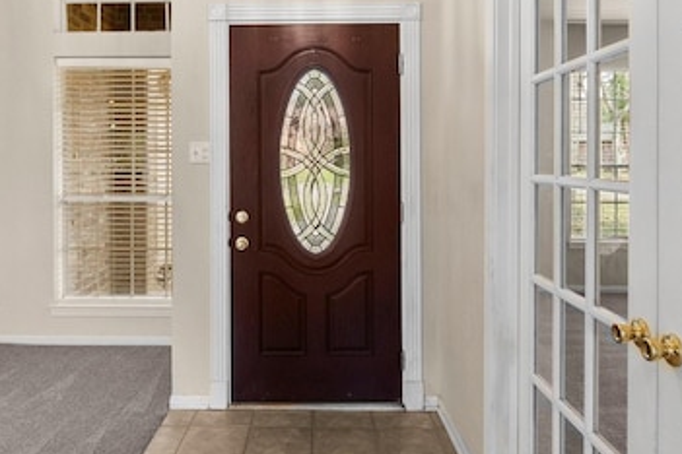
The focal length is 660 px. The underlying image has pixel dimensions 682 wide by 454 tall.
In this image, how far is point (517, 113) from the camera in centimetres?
226

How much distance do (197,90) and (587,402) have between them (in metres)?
2.37

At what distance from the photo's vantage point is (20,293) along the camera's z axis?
4.63 metres

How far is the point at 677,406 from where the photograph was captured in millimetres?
1396

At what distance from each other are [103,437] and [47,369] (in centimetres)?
121

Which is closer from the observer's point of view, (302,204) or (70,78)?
(302,204)

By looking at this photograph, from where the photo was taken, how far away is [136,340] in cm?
468

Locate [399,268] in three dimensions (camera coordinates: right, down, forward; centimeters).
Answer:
(30, 21, 352)

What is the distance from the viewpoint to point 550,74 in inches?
77.8

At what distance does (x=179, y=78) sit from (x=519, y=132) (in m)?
1.84

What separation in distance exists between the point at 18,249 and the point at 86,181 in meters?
0.66

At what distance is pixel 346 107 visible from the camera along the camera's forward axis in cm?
343

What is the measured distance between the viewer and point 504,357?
2.38m

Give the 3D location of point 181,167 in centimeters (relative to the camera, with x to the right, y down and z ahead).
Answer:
(-82, -31, 338)

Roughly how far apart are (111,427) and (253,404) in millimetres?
705

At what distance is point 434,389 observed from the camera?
11.5ft

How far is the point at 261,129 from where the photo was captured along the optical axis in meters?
3.40

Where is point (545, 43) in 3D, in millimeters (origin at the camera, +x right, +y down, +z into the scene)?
(638, -578, 2054)

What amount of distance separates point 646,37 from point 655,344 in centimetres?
66

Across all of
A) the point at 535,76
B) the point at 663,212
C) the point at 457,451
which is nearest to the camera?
the point at 663,212

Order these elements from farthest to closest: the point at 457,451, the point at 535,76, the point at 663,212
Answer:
the point at 457,451
the point at 535,76
the point at 663,212

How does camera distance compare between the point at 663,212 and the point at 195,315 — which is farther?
the point at 195,315

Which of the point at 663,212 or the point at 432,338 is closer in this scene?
the point at 663,212
